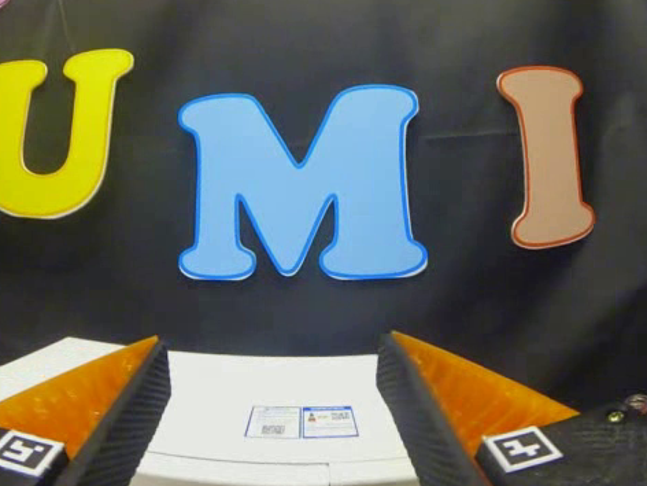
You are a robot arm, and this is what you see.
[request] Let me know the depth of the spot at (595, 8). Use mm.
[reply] 548 millimetres
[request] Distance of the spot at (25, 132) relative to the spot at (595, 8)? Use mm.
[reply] 963 millimetres
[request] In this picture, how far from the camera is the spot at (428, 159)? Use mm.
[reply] 554 millimetres
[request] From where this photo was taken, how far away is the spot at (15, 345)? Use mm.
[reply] 583 millimetres
